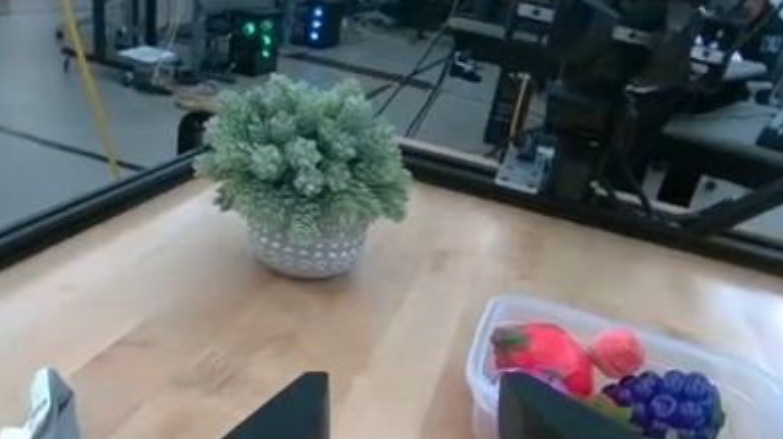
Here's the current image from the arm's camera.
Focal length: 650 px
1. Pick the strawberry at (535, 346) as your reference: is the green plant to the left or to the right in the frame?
Left.
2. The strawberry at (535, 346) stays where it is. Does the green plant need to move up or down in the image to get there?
Down.
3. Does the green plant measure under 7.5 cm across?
No.
